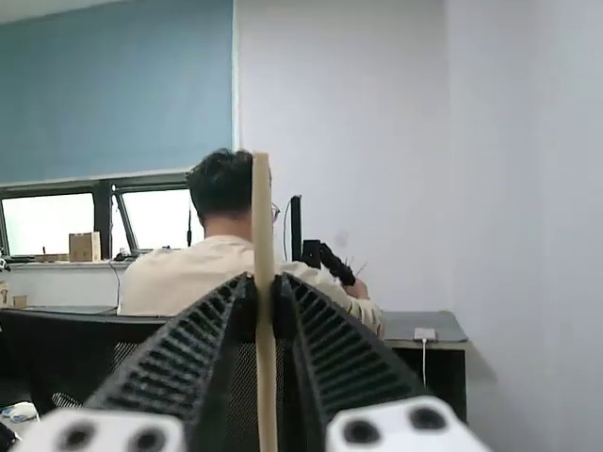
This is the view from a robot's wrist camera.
Query: At what distance from the camera does the spot at x=57, y=36 appear? Reply in plain English.
Result: The distance between the camera and the spot at x=57, y=36 comes out to 2.80 m.
Query: what is distance of the spot at x=533, y=367 to the camera
Reply in plain English.
Result: From the look of it, the spot at x=533, y=367 is 1.63 m from the camera.
Query: Please compute the straight-line distance between the spot at x=472, y=121 and the spot at x=533, y=367. Reply in plain English.
Result: The segment joining the spot at x=472, y=121 and the spot at x=533, y=367 has a length of 1.01 m.
Query: I need the actual distance from the spot at x=181, y=23 to the spot at x=57, y=36, not the on-screen one. Reply in plain English.
Result: The actual distance between the spot at x=181, y=23 and the spot at x=57, y=36 is close to 0.92 m.
